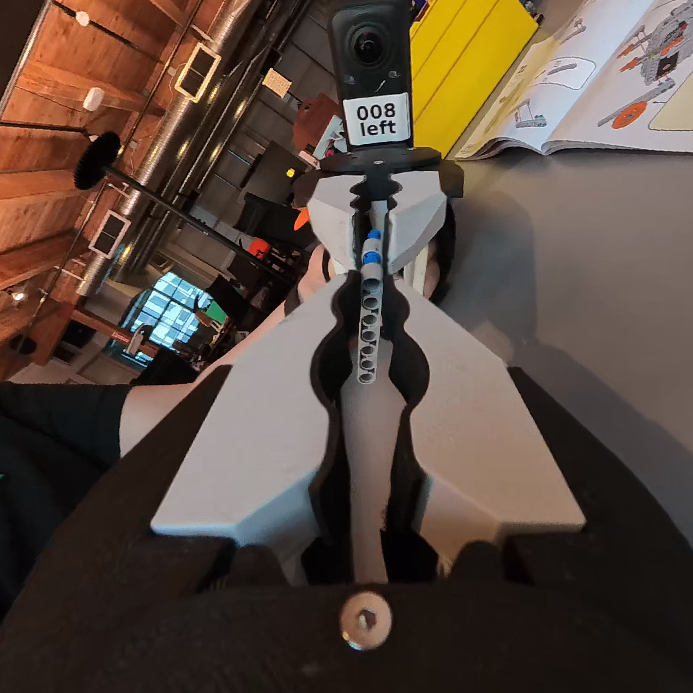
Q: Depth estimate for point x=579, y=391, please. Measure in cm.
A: 14.9 cm
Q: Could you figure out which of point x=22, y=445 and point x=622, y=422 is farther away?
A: point x=22, y=445
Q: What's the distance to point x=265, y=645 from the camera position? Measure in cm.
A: 5.2 cm
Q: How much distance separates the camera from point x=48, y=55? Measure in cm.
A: 424.7 cm
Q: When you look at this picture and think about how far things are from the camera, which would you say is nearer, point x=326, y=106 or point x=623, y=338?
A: point x=623, y=338
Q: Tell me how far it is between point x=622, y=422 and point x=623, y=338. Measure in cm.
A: 3.0 cm
